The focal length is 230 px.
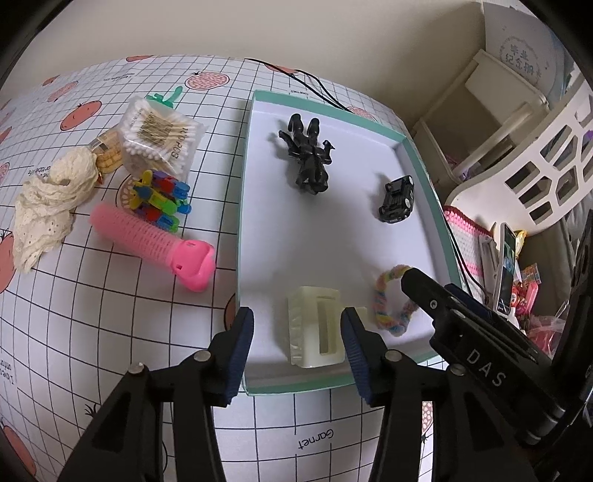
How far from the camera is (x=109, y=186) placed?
0.483 feet

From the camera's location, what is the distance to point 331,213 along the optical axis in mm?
211

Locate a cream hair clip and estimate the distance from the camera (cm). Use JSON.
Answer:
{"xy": [315, 326], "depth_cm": 13.5}

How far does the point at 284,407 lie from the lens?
0.448 ft

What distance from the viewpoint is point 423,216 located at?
0.261 meters

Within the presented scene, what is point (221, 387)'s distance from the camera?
6.6cm

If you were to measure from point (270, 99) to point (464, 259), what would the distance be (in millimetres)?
360

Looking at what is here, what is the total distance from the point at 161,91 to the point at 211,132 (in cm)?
12.9

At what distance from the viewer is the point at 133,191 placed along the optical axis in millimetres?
123

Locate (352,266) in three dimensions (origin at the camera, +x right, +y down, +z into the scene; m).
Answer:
(0.051, 0.010, 0.198)

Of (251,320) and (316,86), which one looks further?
(316,86)

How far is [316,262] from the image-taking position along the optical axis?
0.612ft

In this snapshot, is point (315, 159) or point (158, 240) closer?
point (158, 240)

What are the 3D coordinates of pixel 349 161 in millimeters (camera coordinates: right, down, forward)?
(64, -110, 249)

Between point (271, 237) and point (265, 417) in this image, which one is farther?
point (271, 237)

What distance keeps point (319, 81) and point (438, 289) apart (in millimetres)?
377

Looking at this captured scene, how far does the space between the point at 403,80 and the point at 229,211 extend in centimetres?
48.6

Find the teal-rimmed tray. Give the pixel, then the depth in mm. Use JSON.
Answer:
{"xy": [414, 156], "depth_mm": 272}

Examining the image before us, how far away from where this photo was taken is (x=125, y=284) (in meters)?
0.130
